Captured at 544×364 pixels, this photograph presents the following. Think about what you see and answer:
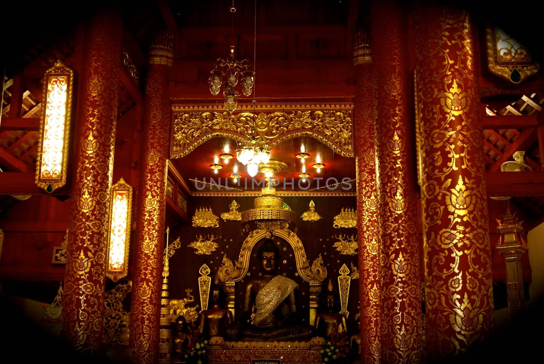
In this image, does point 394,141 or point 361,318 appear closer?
point 394,141

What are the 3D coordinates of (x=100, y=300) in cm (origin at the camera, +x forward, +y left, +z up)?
(467, 157, -109)

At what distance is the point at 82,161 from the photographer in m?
4.86

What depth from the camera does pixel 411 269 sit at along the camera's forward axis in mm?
4660

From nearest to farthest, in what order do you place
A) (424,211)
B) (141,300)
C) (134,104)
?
(424,211) < (141,300) < (134,104)

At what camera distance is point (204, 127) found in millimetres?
7129

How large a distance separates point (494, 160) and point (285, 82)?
14.0 ft

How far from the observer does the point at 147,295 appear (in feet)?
21.2

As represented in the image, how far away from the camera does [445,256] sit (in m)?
2.79

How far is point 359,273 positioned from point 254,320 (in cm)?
366

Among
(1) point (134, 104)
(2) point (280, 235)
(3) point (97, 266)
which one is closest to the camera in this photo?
(3) point (97, 266)

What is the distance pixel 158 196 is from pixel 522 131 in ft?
18.1

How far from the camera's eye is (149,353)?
6328mm

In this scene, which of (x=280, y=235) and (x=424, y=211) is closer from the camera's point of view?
(x=424, y=211)

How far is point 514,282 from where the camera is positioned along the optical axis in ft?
22.6

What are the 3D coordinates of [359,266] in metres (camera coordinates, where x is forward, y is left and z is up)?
(6.62, -1.14, -1.09)

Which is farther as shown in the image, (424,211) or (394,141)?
(394,141)

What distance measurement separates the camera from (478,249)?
2758mm

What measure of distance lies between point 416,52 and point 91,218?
3185mm

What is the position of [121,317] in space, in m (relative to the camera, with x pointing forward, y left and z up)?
(8.02, 2.36, -2.13)

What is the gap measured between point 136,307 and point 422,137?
4.65 metres

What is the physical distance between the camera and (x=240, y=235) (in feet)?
35.5

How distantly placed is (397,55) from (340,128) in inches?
71.1
